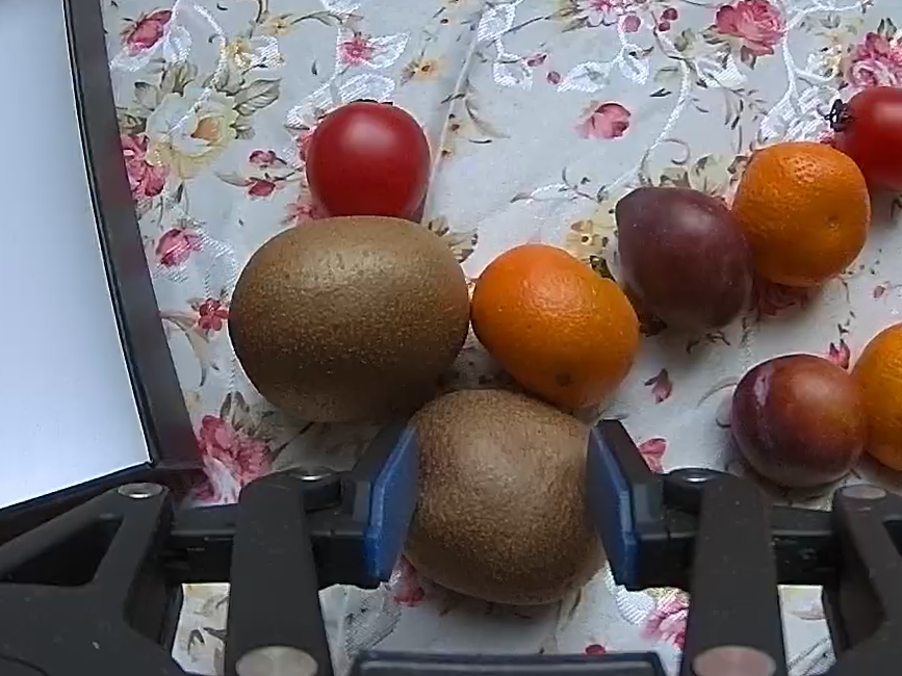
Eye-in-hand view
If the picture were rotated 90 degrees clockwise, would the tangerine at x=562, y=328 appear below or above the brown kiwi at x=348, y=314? below
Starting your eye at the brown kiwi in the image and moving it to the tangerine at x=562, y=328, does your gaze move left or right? right
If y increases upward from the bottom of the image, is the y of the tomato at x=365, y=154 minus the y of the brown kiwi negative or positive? positive
